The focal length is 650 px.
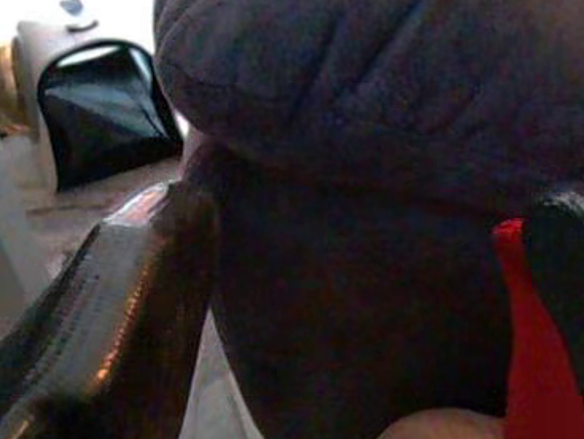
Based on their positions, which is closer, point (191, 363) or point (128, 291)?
point (128, 291)

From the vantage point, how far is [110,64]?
0.971 m

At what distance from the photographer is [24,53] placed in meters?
0.916

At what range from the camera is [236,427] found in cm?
74.0

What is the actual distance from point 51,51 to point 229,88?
0.738 m

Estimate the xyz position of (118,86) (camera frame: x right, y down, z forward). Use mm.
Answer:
(-267, -206, 995)

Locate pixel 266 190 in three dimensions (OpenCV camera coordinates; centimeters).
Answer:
(-1.1, -1.4, 29.4)

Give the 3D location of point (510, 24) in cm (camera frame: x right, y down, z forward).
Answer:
(7.6, -6.8, 21.4)

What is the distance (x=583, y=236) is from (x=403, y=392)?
1.050 feet

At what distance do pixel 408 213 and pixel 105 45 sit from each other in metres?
0.718

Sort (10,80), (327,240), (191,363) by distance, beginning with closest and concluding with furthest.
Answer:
1. (191,363)
2. (327,240)
3. (10,80)

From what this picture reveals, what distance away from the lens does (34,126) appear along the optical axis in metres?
0.955

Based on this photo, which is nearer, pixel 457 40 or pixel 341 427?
pixel 457 40

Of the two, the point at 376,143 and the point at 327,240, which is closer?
the point at 376,143

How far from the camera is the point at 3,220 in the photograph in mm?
587

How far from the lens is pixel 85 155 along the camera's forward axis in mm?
974

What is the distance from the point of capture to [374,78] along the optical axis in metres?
0.218

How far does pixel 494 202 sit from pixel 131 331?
206mm

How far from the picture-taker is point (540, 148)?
0.226 meters

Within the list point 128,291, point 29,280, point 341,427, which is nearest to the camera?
point 128,291

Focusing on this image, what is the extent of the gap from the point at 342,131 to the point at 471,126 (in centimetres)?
4.6

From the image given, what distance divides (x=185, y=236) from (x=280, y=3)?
0.152 metres

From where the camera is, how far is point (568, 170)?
233mm
